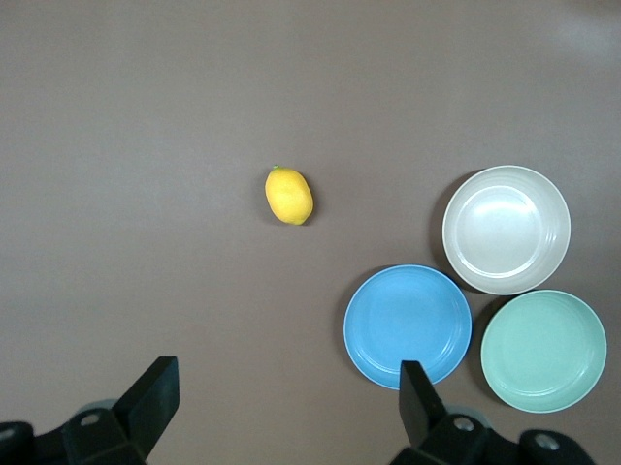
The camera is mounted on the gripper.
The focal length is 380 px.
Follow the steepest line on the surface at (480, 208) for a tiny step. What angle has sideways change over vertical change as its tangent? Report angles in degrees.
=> 88
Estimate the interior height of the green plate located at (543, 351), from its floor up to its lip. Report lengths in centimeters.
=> 1.5
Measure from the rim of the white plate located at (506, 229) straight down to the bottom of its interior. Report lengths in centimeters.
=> 1.5
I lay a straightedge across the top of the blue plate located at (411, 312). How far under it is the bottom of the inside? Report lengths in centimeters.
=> 1.6
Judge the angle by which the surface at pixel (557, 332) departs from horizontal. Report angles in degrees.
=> 3
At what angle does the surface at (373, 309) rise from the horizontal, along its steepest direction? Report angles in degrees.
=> 7
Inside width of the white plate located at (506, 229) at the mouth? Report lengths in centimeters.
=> 18.4
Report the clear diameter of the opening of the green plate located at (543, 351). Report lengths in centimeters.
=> 18.6
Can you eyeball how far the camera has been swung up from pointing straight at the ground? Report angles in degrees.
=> 3
